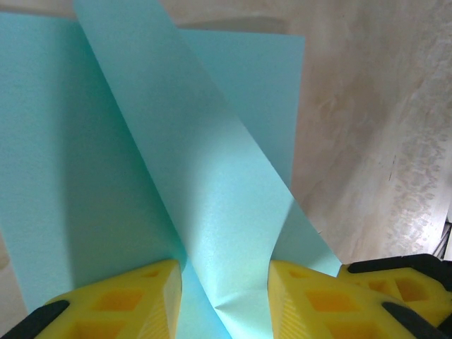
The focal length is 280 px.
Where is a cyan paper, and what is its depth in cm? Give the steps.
Pixel: (228, 201)
Opposite edges: (155, 182), (241, 122)
Apparent size = √((241 − 155)² + (182 − 122)²) = 105 px
Real size ≈ 2.8 cm
Depth = focal length × real size / apparent size = 280 × 2.8 / 105 = 7.5 cm
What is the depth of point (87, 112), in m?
0.065
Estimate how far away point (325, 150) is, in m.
0.143
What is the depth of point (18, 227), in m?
0.061
